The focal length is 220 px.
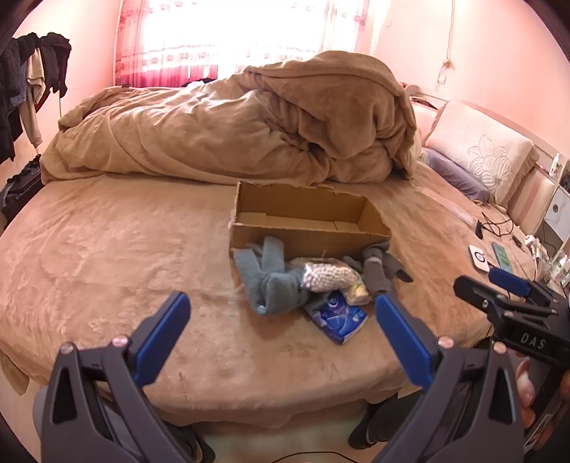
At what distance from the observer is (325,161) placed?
1.839 feet

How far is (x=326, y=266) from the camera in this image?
10.99 inches

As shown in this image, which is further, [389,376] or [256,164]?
[256,164]

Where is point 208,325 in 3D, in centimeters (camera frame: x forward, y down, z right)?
(24.5, 11.5, -9.3)

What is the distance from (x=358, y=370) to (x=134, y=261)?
1.170 feet

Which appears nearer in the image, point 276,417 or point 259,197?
point 276,417

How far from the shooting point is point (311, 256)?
13.52 inches

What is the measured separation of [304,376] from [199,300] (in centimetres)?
16.3

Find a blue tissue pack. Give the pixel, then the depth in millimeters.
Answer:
(337, 317), 268 millimeters

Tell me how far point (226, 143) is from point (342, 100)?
270mm

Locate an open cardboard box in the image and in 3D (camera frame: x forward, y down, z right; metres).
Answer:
(308, 218), at (0.438, -0.025, 0.047)

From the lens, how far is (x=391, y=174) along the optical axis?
78.4 centimetres

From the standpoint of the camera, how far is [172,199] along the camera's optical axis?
0.428 meters

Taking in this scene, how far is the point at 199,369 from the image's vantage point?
0.204 metres

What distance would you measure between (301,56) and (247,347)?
114.76 inches

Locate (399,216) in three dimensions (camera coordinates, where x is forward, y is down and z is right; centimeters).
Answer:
(53.4, -4.0, 30.3)

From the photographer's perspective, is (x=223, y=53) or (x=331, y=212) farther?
(x=223, y=53)

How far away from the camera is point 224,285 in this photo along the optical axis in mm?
291

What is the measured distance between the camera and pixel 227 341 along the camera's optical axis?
0.774 ft
